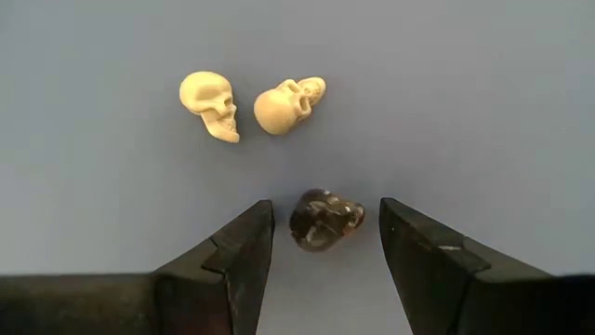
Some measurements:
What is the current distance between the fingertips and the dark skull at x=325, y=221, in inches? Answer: 0.4 inches, roughly.
